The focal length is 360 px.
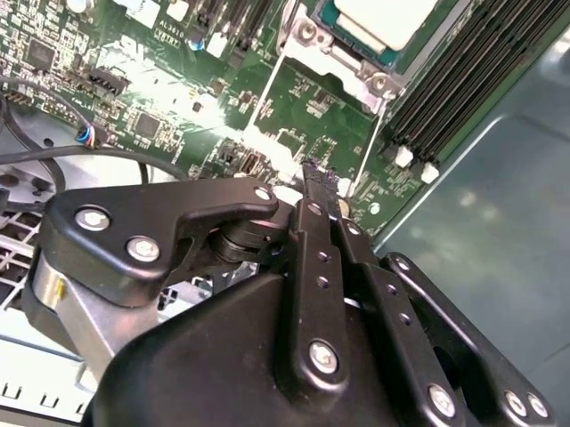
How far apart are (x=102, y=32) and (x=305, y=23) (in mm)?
99

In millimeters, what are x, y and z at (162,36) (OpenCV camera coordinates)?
(-60, -86, 173)

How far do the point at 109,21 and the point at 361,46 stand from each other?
123mm

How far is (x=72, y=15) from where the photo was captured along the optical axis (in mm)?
166

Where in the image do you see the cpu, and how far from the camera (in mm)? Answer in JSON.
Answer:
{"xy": [378, 17], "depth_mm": 166}

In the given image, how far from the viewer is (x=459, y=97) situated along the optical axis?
195mm

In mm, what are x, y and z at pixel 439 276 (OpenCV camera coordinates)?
(82, 34, 185)

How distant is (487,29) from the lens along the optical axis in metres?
0.177

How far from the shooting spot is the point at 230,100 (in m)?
0.191

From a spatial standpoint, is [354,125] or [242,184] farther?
[354,125]

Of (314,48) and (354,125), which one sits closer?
(314,48)

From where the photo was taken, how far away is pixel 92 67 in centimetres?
17.8

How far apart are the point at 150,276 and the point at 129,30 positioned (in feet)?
0.502

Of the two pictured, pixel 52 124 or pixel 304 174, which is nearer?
pixel 304 174

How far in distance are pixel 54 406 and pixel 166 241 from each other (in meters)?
0.186

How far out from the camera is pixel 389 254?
0.124 metres

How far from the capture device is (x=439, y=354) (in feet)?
0.337

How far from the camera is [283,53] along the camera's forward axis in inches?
6.48
